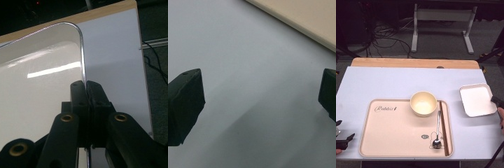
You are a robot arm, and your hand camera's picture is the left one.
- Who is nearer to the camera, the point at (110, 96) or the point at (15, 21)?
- The point at (110, 96)
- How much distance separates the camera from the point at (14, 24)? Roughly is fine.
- 151 centimeters
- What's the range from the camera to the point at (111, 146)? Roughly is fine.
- 7 centimeters
